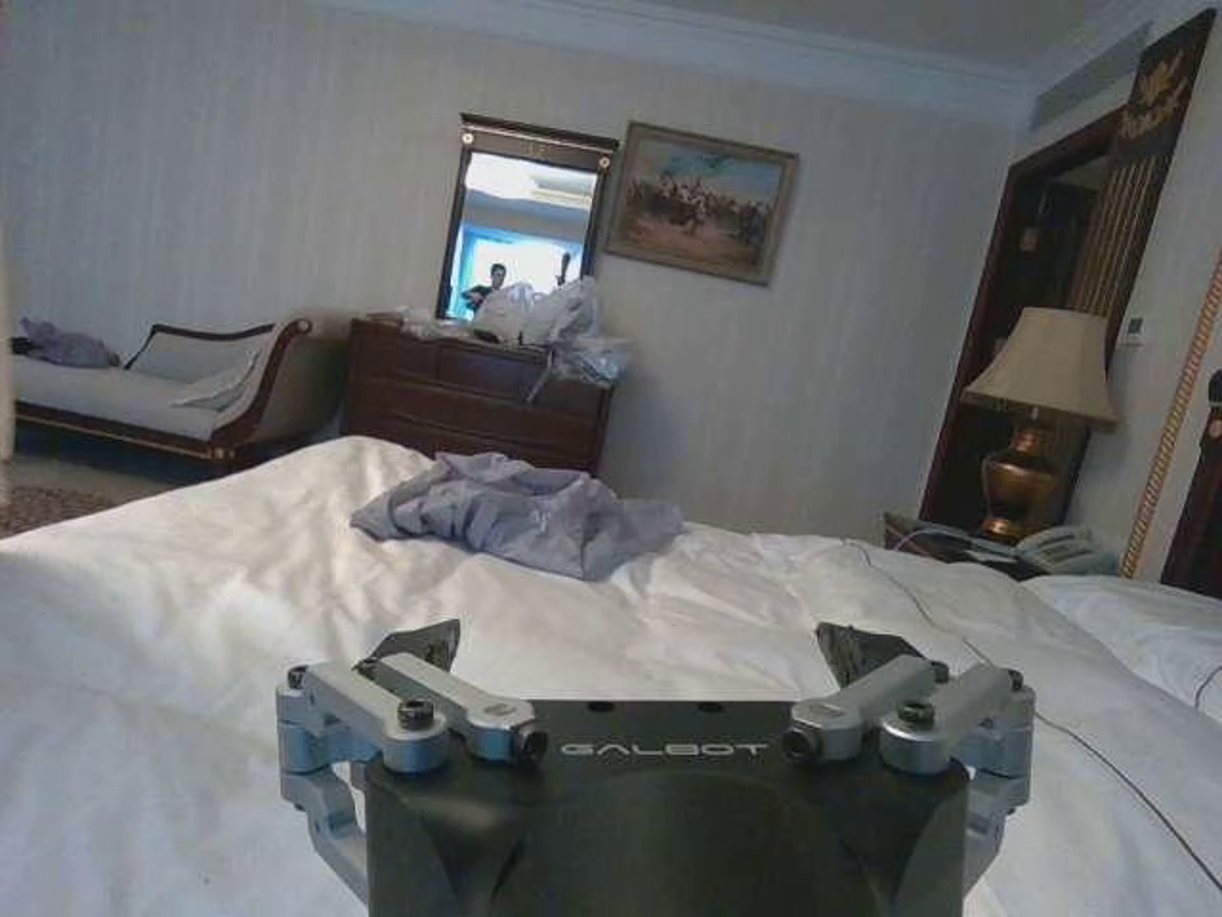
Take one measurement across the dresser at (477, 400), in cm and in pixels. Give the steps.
Physical span ≈ 112.9 cm
Endpoints: (348, 378), (604, 423)
Span in the image = √((604 − 348)² + (423 − 378)²) = 260 px
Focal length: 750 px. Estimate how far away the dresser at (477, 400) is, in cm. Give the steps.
Distance from the camera = focal length × physical span / span in the image = 750 × 112.9 / 260 = 325.7 cm
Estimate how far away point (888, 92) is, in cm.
340.1
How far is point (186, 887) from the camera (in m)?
0.444
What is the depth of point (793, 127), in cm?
345.4
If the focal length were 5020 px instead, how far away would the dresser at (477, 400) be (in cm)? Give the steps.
Distance from the camera = focal length × physical span / span in the image = 5020 × 112.9 / 260 = 2179.8 cm
